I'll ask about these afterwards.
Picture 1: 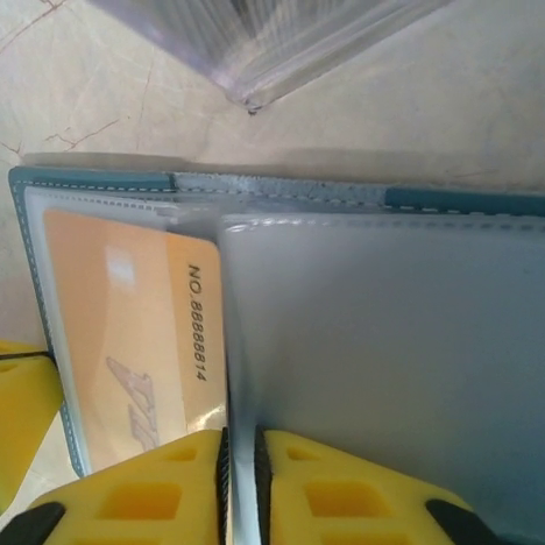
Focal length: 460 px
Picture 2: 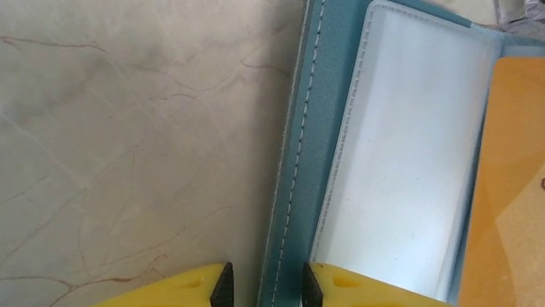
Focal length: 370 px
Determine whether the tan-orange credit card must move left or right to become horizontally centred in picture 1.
right
